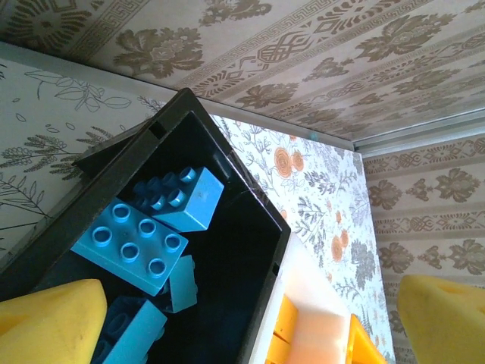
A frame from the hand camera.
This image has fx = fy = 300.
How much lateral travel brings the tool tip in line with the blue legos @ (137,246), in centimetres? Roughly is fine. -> Maybe 6 centimetres left.
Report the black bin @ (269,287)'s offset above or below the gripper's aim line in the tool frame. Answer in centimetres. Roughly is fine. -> It's 6 centimetres down in the gripper's frame.
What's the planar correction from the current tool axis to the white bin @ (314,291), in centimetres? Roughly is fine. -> You'd move 6 centimetres right and 12 centimetres down.
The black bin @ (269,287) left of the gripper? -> no
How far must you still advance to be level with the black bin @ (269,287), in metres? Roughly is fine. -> It's 0.06 metres.
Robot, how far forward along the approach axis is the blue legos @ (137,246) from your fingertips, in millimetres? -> About 54 millimetres along the axis.
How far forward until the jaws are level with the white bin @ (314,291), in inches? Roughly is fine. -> About 4 inches.
